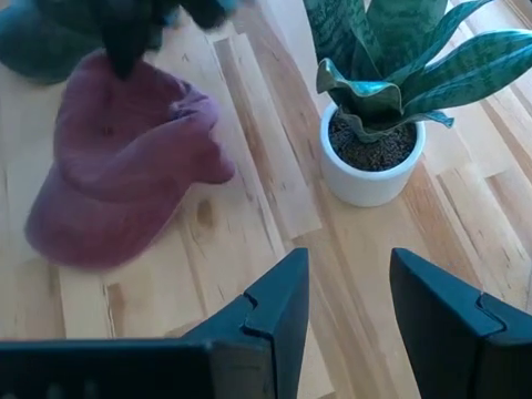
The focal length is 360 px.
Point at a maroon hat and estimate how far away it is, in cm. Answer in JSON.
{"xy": [135, 147], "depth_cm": 34.6}
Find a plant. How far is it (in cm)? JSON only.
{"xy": [379, 43], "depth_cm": 26.2}
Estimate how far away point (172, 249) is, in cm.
36.7
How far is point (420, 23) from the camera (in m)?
0.248
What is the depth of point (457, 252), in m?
0.357
